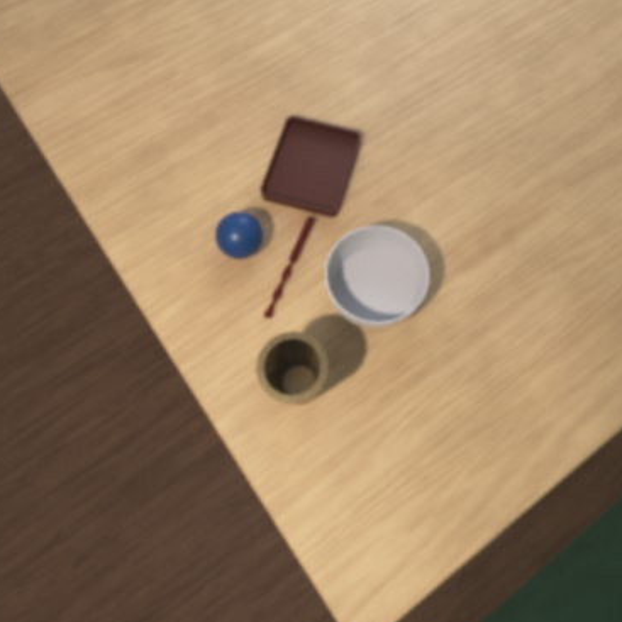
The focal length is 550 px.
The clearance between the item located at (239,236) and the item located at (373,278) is 2 inches.
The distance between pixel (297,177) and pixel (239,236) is 3 inches.
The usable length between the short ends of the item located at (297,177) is 3 inches.
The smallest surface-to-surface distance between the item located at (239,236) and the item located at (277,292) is 1 inch.
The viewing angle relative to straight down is 17°.
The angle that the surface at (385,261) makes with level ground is 1°.
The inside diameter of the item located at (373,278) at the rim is 3 inches.
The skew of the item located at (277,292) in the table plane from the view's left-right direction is 68°.
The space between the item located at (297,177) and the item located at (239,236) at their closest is 1 inch.
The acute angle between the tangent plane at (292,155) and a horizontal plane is 0°.
